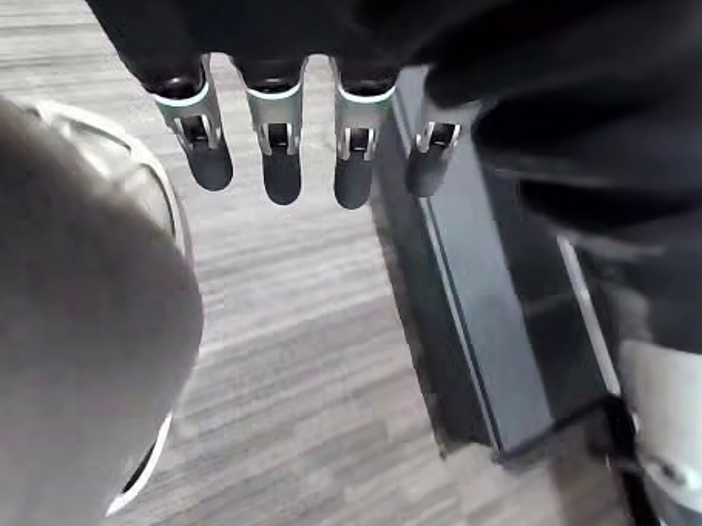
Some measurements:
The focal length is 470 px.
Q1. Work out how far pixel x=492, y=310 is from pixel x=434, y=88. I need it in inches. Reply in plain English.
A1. Approximately 20.9 inches.

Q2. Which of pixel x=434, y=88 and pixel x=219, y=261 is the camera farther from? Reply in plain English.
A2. Pixel x=219, y=261 is the farther one.

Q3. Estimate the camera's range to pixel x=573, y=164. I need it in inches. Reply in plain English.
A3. It's roughly 2.7 inches from the lens.

